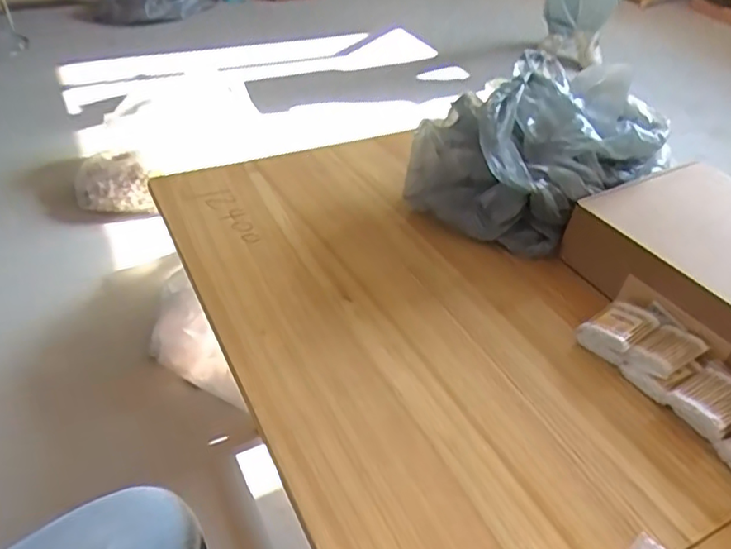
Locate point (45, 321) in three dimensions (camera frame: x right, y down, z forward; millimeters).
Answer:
(-762, 111, 1407)

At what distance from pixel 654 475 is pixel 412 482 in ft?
0.749

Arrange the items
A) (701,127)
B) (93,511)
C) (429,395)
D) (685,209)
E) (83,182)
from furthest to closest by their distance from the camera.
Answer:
(701,127) → (83,182) → (685,209) → (429,395) → (93,511)

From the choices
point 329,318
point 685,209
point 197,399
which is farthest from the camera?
point 197,399

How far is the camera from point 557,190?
75.5 cm

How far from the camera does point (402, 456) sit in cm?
54.8

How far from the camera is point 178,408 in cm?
116.3

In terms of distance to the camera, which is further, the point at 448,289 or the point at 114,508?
the point at 448,289

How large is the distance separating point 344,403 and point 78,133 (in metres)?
1.592

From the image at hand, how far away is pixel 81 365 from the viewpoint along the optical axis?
1.297 meters

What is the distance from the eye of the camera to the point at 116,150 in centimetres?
181.9

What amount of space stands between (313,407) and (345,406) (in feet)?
0.104

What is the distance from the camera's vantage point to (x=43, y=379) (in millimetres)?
1280

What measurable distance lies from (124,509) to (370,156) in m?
0.646

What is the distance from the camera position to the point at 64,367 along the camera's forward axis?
4.287 feet

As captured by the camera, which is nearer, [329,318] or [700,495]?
[700,495]

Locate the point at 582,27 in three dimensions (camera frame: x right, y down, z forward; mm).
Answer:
(961, -1090, 2612)

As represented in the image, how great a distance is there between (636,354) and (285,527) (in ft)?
2.173

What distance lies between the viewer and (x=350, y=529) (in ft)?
1.608

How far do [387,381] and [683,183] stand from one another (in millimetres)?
513

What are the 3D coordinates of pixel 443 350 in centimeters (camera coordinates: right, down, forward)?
(8.7, 8.4, 65.7)

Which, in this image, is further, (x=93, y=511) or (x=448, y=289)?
(x=448, y=289)

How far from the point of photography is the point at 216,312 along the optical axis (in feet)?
2.285
